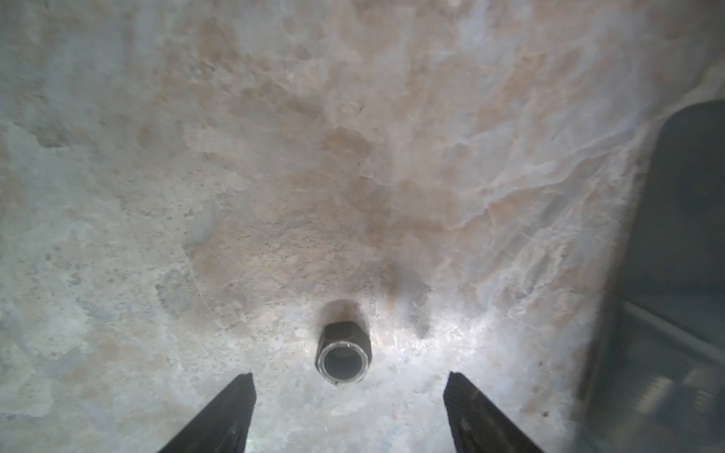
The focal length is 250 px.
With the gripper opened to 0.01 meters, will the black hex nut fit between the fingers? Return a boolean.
false
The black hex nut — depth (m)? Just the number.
0.105
